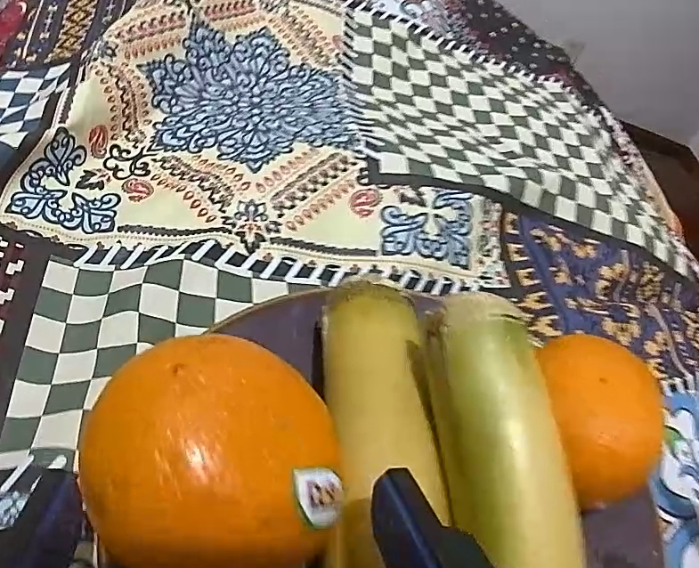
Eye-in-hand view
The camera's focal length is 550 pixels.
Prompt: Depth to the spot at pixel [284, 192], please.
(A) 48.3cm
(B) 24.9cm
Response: (B)

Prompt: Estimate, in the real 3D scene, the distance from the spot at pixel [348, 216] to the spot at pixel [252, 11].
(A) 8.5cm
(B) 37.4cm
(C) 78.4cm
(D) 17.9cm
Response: (D)

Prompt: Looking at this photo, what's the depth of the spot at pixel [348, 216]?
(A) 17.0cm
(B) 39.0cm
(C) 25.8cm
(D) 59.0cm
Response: (C)

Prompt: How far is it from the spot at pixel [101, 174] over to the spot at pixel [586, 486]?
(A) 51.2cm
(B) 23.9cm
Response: (B)

